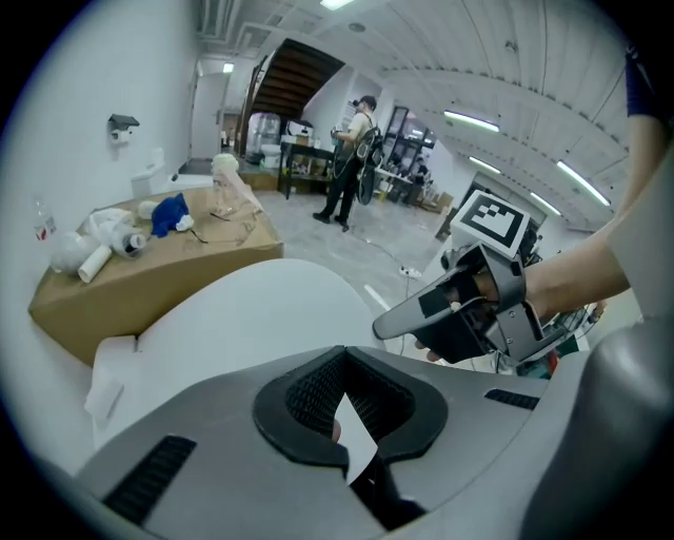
How far off is the point at 210,236 from whoever took this picture (inches)? Answer in JSON.
=> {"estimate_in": 13.3}
What depth does the camera see the point at 449,311 at (inches)? Answer in JSON.
=> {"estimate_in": 4.7}
Depth reading at the point at 196,286 (inches)? Answer in JSON.
=> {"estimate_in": 11.7}
Along the viewing direction, how far away is the point at 456,242 (inches)? Answer in JSON.
=> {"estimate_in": 5.5}
What distance separates the point at 236,139 from the camera (inches)? Answer in JSON.
=> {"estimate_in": 115.9}
is the point at 410,153 further away than 92 inches from cam
Answer in JSON.
=> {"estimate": true}
Determine the distance from the point at 196,286 to the point at 410,153. In inches, please. Answer in JSON.
=> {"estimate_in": 227.6}
